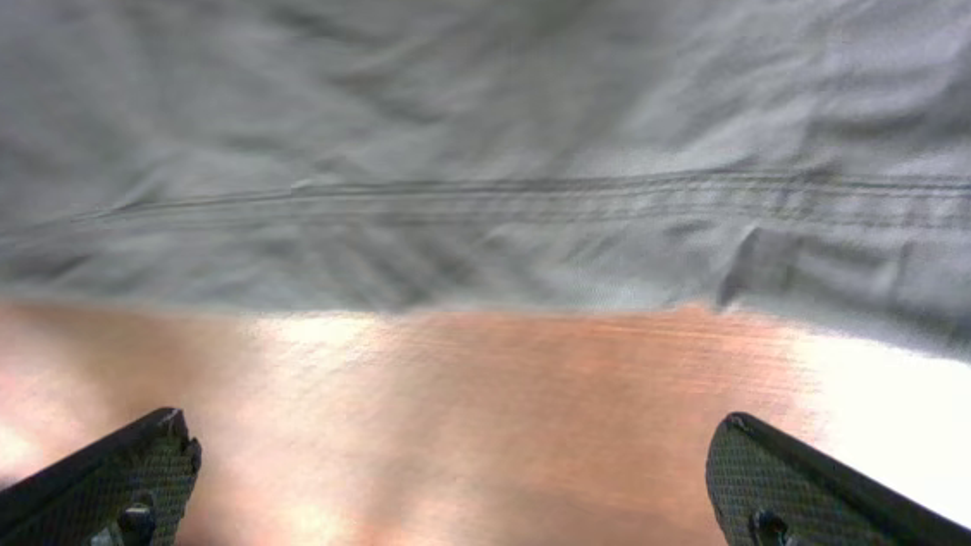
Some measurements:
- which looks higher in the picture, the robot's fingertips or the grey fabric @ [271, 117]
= the grey fabric @ [271, 117]
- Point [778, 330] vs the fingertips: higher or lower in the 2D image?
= higher
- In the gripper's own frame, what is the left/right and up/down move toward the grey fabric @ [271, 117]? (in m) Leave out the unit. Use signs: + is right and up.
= (-0.062, 0.028)
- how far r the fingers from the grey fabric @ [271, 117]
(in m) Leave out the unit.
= 0.134
